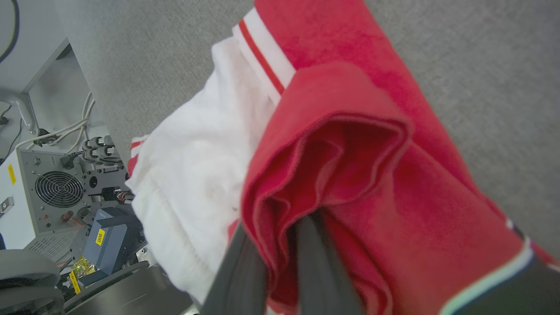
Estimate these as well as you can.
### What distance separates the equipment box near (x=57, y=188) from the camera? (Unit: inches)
23.2

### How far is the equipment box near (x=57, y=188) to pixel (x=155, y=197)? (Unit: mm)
731

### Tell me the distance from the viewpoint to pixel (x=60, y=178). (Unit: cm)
61.2

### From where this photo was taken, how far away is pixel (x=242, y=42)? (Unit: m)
0.116

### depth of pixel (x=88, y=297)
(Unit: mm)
253

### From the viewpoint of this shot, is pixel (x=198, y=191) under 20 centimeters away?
Yes

